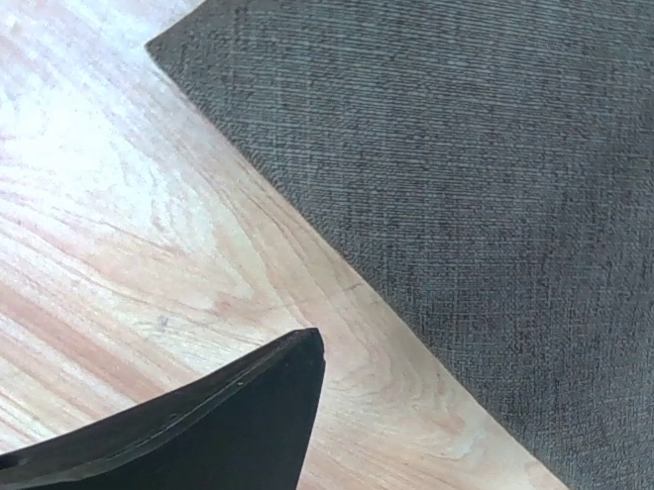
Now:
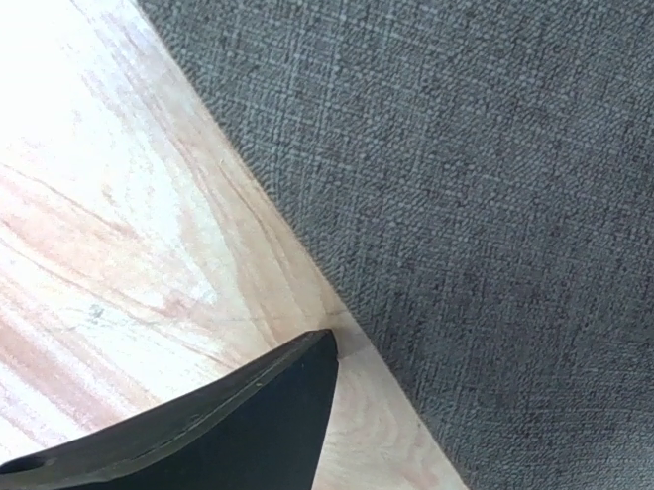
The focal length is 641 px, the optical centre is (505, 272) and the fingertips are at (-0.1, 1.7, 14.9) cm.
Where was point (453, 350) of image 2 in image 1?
[443, 286]
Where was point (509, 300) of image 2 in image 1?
[480, 240]
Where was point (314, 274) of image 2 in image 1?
[326, 256]
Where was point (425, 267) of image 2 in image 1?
[407, 222]
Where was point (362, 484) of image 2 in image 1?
[401, 436]
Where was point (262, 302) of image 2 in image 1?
[290, 290]
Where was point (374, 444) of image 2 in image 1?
[404, 399]
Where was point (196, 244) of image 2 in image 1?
[231, 251]
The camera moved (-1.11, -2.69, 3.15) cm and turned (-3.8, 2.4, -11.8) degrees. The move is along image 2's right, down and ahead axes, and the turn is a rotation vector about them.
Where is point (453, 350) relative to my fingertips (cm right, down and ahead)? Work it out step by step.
Same point in image 1: (443, 286)
Lens distortion: small
Without the rotation = (443, 286) rotated by (3.8, -2.4, 11.8) degrees = (419, 228)
Parallax in y = 228 - 350 = -122 px
Pixels from centre = 228 - 272 = -44 px
Depth = (focal length × move down - pixels from centre × move ahead) / parallax = (641 × (-2.69) - (-44) × 3.15) / (-122) = (-1724.29 - (-138.6)) / (-122) = -1585.69 / (-122) = 13.0 cm
Right of the camera = (x - centre x) × depth / focal length = (453 - 505) × 13.0 / 641 = -1.1 cm
Down from the camera = (y - centre y) × depth / focal length = (350 - 272) × 13.0 / 641 = 1.6 cm
Offset = (right, down, depth) - fingertips = (-1.1, 1.6, 13.0) - (-0.1, 1.7, 14.9) = (-1.0, -0.1, -1.9) cm
Between the fingers? maybe
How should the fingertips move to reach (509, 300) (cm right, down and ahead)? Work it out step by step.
Same point in image 1: (480, 240)
Lens distortion: small
Without the rotation = (480, 240) rotated by (3.8, -2.4, 11.8) degrees = (465, 190)
Parallax in y = 190 - 300 = -110 px
Pixels from centre = 190 - 272 = -82 px
Depth = (focal length × move down - pixels from centre × move ahead) / parallax = (641 × (-2.69) - (-82) × 3.15) / (-110) = (-1724.29 - (-258.3)) / (-110) = -1465.99 / (-110) = 13.3 cm
Right of the camera = (x - centre x) × depth / focal length = (509 - 505) × 13.3 / 641 = 0.1 cm
Down from the camera = (y - centre y) × depth / focal length = (300 - 272) × 13.3 / 641 = 0.6 cm
Offset = (right, down, depth) - fingertips = (0.1, 0.6, 13.3) - (-0.1, 1.7, 14.9) = (0.2, -1.1, -1.6) cm
Between the fingers? no
